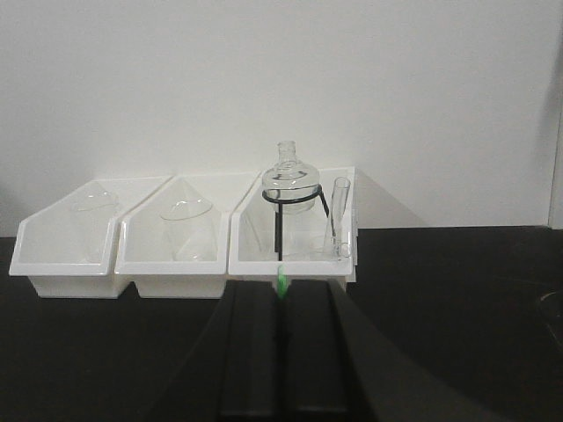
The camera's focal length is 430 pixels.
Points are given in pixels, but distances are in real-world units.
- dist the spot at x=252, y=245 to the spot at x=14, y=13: 0.55 m
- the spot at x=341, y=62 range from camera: 0.65 m
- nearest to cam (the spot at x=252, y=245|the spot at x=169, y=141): the spot at x=252, y=245
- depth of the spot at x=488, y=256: 0.62 m
